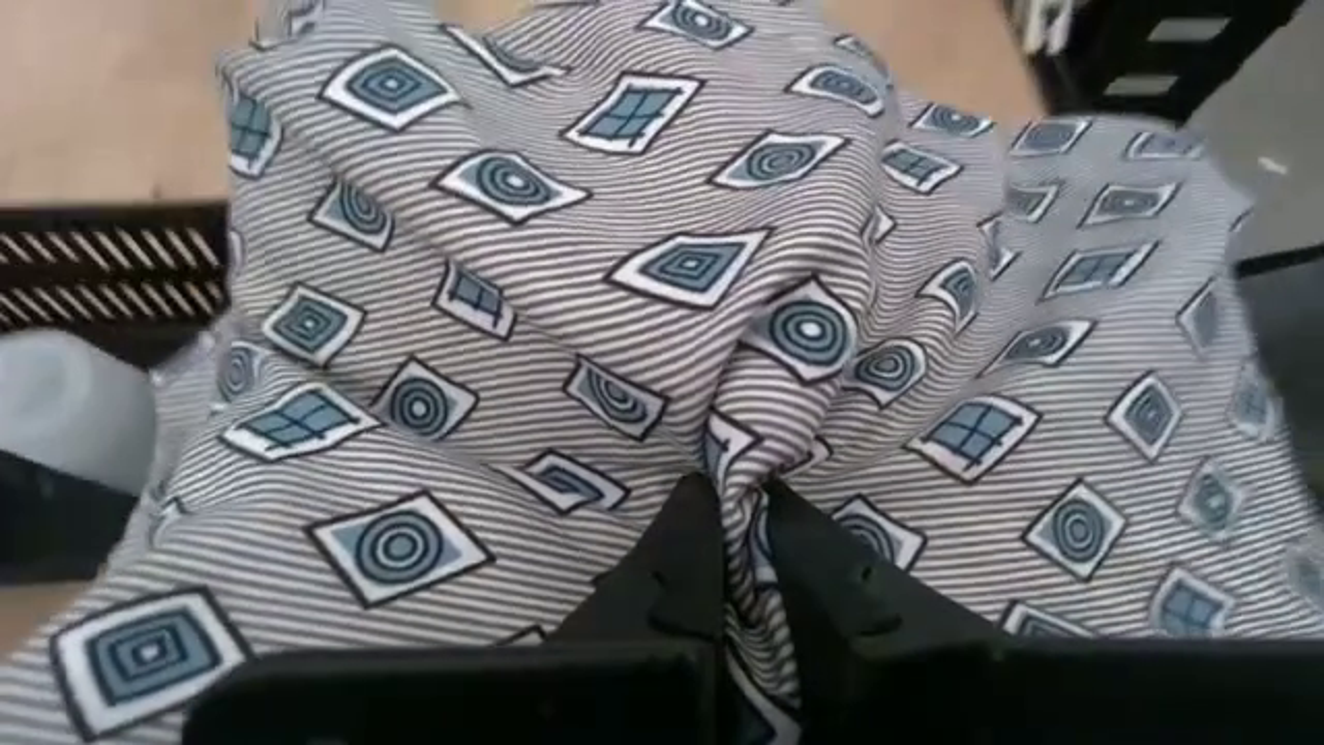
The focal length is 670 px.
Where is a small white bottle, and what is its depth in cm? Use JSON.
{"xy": [75, 396], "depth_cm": 16.6}
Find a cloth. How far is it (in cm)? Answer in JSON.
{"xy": [636, 257], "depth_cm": 11.5}
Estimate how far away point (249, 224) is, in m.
0.132
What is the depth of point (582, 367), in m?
0.117
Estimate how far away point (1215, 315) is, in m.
0.158
